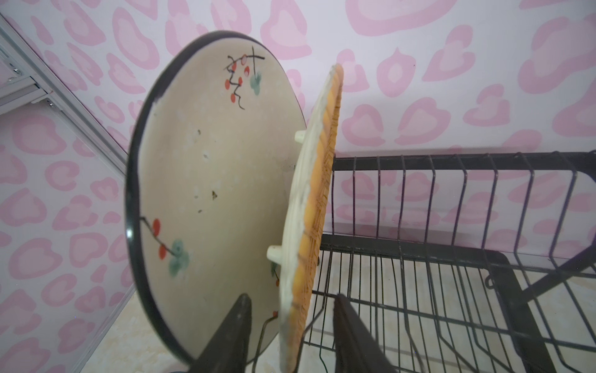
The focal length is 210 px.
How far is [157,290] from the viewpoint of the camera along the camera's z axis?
0.249 ft

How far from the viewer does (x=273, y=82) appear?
160mm

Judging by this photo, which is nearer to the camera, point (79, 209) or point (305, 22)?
point (305, 22)

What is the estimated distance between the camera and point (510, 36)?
0.644 ft

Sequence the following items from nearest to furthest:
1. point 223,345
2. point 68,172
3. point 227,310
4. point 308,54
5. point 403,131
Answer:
1. point 223,345
2. point 227,310
3. point 308,54
4. point 403,131
5. point 68,172

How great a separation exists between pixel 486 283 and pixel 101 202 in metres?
0.79

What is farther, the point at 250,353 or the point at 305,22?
the point at 305,22

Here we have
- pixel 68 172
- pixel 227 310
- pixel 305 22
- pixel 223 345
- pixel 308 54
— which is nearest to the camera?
pixel 223 345

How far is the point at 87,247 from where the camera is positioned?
1.559ft

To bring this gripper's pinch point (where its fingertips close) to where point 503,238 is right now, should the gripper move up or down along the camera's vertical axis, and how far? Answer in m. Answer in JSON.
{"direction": "down", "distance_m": 0.031}

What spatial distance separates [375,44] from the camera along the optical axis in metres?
0.23

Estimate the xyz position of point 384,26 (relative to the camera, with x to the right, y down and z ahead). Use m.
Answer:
(0.100, -0.157, 0.218)

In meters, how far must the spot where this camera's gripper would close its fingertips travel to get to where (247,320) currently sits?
0.02

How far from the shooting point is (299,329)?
79mm

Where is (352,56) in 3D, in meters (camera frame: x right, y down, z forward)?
(0.073, -0.143, 0.244)

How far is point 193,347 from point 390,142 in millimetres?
309

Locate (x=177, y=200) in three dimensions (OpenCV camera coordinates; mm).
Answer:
(-47, 6, 88)

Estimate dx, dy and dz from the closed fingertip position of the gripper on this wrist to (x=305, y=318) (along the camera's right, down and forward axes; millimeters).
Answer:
(8, 7, 4)

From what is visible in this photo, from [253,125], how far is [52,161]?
1.739ft

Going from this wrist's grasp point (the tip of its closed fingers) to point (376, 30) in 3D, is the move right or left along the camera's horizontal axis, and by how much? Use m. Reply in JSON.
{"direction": "right", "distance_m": 0.093}

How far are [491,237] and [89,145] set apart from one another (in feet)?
2.70

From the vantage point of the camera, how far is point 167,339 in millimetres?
78

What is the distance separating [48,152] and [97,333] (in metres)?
0.40

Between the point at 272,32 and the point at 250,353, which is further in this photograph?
the point at 272,32

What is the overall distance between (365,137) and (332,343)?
30.2 centimetres

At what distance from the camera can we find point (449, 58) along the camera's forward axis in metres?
0.22

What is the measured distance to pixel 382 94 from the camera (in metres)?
0.26
